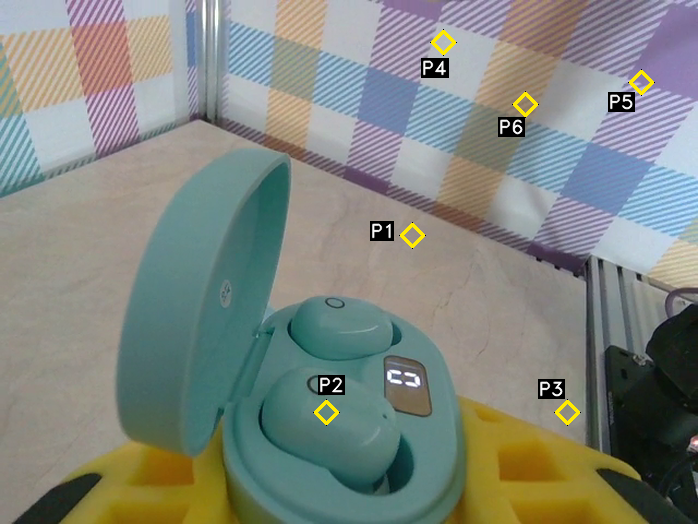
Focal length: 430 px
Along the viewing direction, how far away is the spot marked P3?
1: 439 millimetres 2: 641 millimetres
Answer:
1
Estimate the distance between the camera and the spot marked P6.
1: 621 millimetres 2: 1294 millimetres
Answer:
1
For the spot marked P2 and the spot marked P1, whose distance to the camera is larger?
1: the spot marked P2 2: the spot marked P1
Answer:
2
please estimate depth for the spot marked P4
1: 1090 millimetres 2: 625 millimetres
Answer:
2
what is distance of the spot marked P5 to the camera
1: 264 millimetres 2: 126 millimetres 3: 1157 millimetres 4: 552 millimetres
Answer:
4
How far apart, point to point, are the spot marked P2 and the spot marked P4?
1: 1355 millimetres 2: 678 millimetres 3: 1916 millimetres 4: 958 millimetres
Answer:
2
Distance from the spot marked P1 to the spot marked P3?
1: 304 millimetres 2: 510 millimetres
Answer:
1
